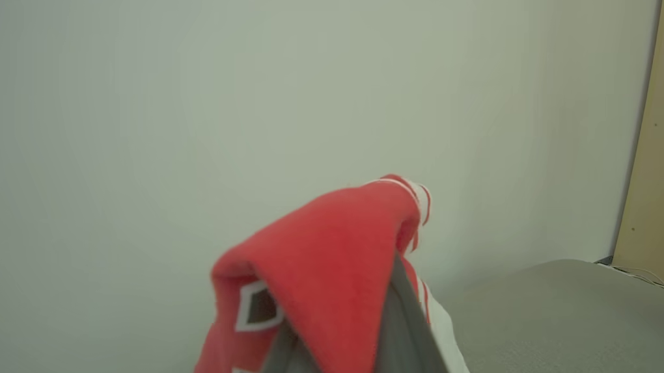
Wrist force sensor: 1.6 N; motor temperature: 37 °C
Q1. Distance from the surface at (x=583, y=54) to the point at (x=606, y=346)? Tell me briefly.
A1. About 82.0 cm, straight-line.

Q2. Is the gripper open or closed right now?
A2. It looks closed, pinching the red cloth.

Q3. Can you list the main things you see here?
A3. red and white cloth, pale wall, grey surface, tan panel

Q4. Guess how far the surface at (x=159, y=308) is from the lens. Answer in a sentence.
A4. I'd say 66.4 cm.

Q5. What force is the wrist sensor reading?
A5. The wrist force sensor reads 1.6 N.

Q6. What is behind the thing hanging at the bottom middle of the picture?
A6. a plain pale wall

Q7. I want to know how far the surface at (x=583, y=54) is from the camera. Tell me briefly.
A7. 92.1 cm or so.

Q8. i need the depth for the point at (x=606, y=346)
Answer in a sentence.
A8. I'd say 46.7 cm.

